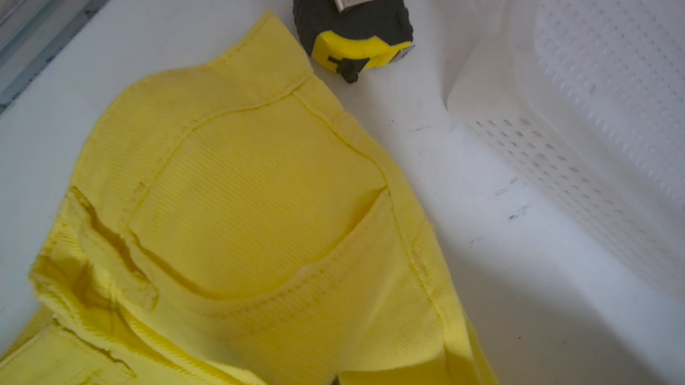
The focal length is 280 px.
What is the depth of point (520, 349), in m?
0.251
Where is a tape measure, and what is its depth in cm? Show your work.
Location: (351, 15)
Edge pixels: (296, 28), (411, 25)
Apparent size = √((411 − 296)² + (28 − 25)²) = 115 px
Real size ≈ 7.3 cm
Distance = focal length × real size ÷ apparent size = 280 × 7.3 ÷ 115 = 17.8 cm
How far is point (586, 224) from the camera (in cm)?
22.5
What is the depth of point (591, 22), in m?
0.236
